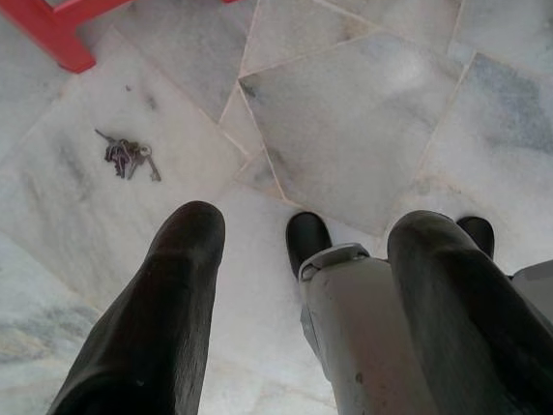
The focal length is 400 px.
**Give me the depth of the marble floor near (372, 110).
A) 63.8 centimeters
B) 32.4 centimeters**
A

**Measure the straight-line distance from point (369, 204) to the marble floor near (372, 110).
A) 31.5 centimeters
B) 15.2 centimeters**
B

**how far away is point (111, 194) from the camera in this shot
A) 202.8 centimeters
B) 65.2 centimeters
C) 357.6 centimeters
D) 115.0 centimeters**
B

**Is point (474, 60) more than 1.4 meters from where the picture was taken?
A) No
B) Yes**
A

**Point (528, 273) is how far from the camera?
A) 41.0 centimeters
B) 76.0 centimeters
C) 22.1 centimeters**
A

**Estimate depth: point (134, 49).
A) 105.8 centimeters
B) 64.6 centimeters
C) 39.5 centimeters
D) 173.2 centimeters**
B

